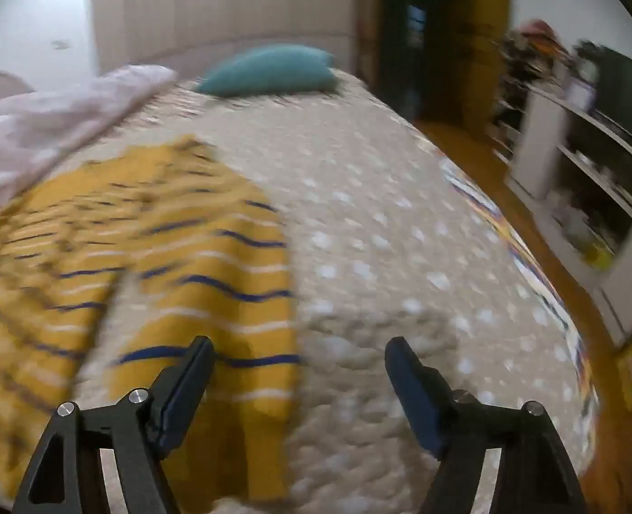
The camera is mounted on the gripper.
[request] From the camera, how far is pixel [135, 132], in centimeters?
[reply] 48.8 cm.
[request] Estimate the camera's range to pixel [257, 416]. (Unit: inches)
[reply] 5.1 in.
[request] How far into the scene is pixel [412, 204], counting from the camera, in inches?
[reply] 11.6 in.
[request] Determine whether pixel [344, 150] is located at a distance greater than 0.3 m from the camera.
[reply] Yes.
